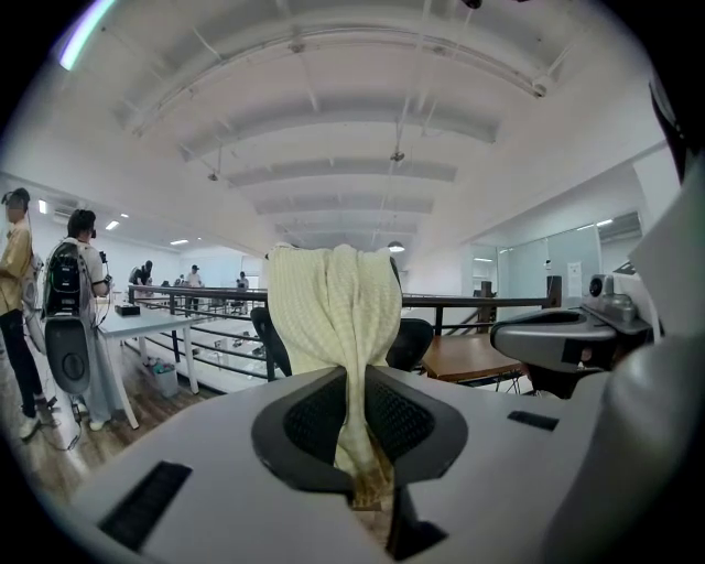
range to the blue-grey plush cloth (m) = not visible
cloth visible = Y
